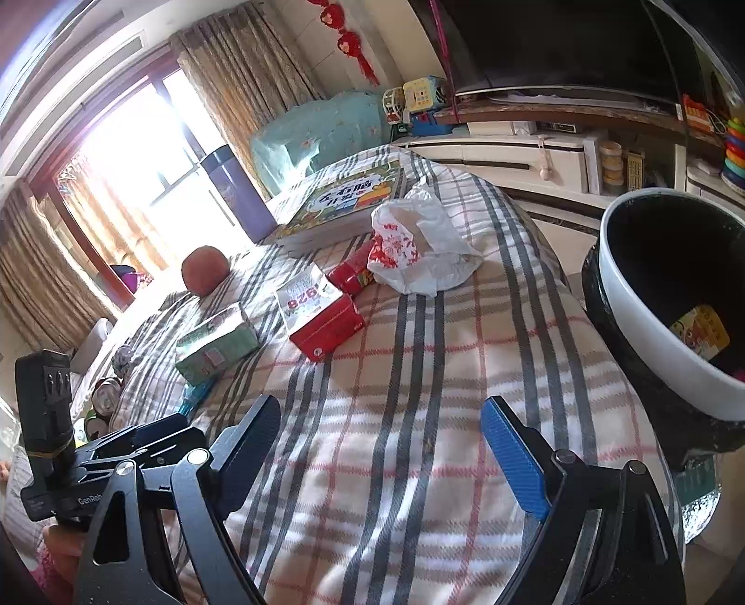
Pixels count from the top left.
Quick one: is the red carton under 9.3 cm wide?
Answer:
Yes.
